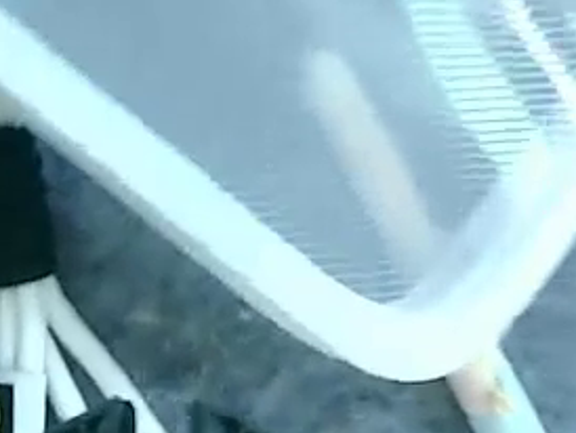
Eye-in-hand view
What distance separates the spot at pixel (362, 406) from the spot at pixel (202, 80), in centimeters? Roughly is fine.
7 cm
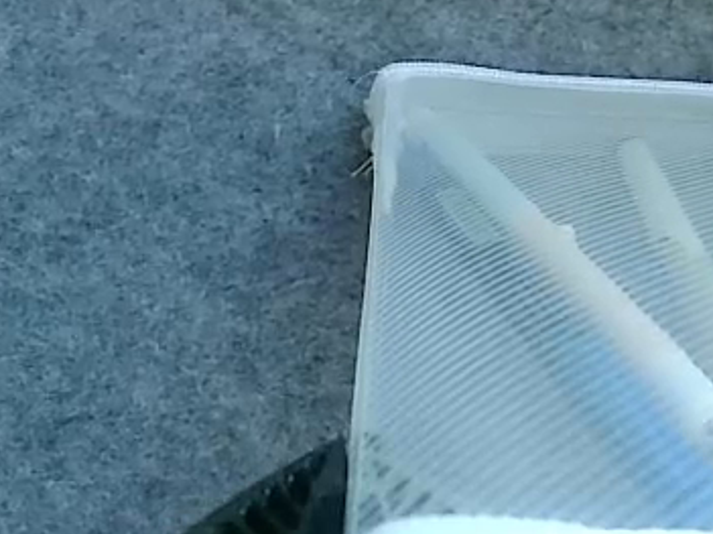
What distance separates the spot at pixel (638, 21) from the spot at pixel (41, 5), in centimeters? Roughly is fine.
18 cm
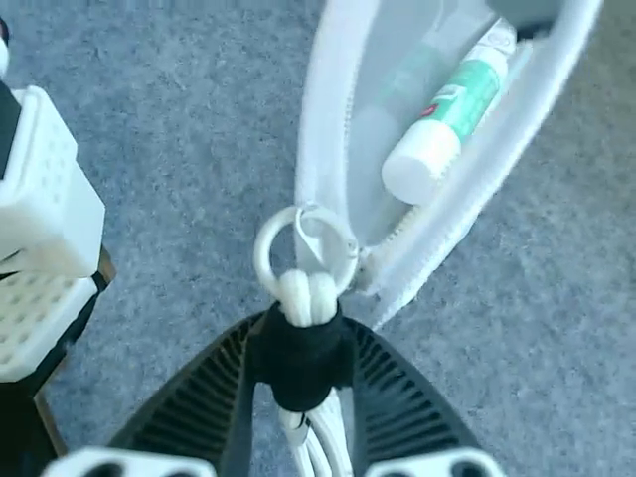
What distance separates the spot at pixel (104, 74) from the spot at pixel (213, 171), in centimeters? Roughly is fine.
10 cm
